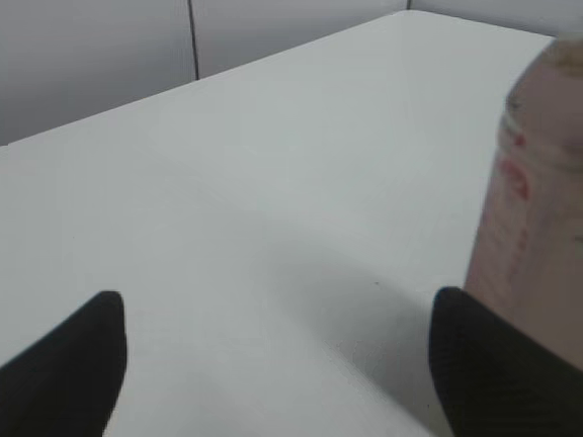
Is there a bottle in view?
yes
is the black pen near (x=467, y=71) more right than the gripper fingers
This photo doesn't show any black pen.
